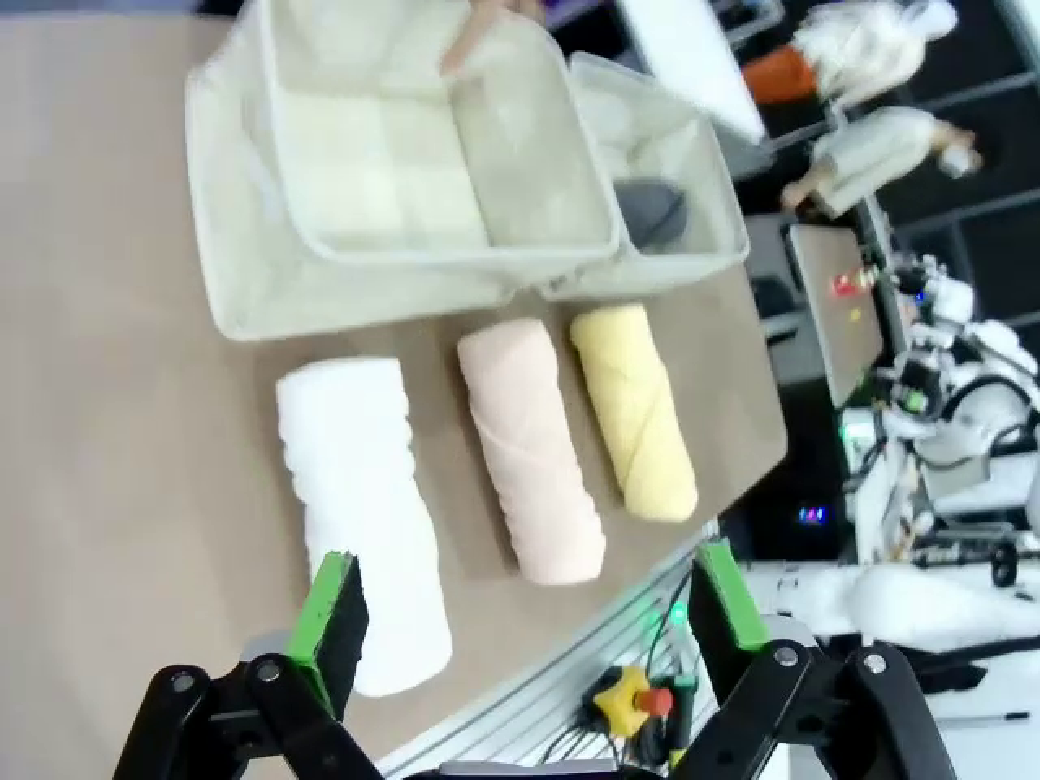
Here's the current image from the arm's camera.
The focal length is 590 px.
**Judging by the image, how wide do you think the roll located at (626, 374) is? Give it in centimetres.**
roughly 7.6 centimetres

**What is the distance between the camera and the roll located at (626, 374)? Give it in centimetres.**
roughly 55.3 centimetres

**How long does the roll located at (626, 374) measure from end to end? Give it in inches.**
roughly 8.6 inches

